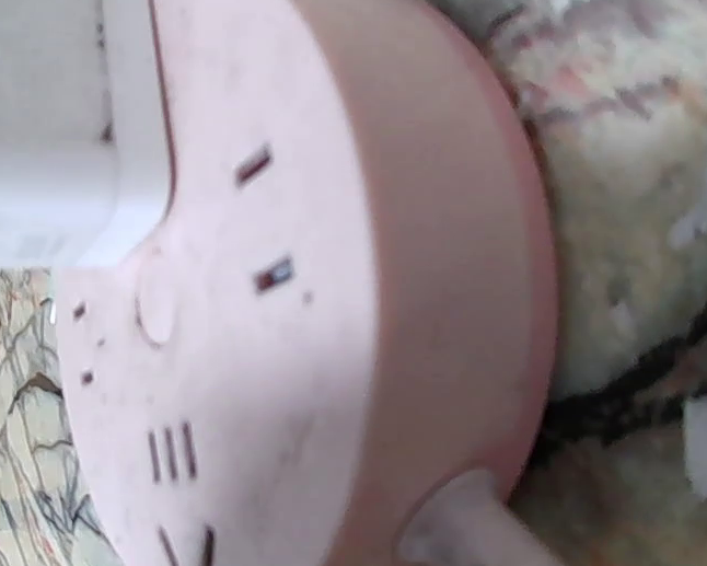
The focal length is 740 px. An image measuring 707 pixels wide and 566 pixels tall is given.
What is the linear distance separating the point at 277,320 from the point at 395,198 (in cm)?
1.9

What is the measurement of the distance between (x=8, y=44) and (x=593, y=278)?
0.077 m

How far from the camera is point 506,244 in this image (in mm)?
77

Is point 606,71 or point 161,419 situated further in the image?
point 161,419

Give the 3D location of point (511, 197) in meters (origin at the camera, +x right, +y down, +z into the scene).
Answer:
(0.017, -0.009, 0.079)

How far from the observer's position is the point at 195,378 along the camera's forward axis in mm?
91

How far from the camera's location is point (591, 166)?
7.9cm

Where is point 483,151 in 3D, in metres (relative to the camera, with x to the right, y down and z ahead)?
(0.014, -0.014, 0.078)

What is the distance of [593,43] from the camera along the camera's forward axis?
0.077m

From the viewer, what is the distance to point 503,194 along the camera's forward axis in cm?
7.8

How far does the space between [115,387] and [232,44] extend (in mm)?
57

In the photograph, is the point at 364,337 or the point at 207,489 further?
the point at 207,489

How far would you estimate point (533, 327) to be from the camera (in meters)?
0.080

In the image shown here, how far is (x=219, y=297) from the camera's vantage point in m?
0.086

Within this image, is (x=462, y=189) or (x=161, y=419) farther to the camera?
(x=161, y=419)

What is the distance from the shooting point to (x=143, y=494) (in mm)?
102

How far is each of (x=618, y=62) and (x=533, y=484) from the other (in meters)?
0.050

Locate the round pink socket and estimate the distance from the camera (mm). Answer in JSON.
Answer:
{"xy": [337, 258], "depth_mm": 71}
